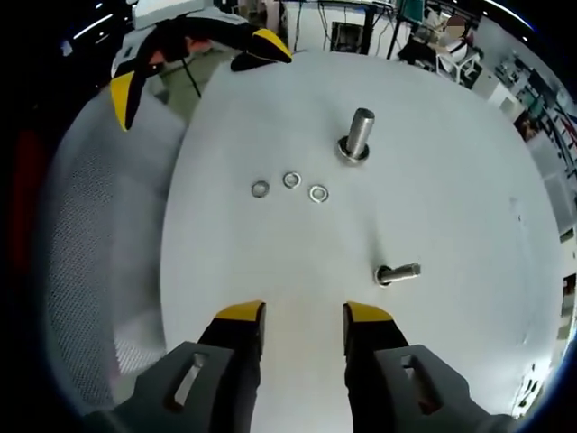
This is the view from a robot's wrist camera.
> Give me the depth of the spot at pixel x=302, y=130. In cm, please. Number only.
22.4
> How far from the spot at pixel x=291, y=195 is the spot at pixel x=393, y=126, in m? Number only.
0.187
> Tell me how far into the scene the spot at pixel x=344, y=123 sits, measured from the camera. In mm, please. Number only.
229
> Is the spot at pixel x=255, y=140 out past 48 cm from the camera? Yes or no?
No.
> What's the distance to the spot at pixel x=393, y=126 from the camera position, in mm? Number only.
229
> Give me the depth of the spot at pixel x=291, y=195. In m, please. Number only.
0.192
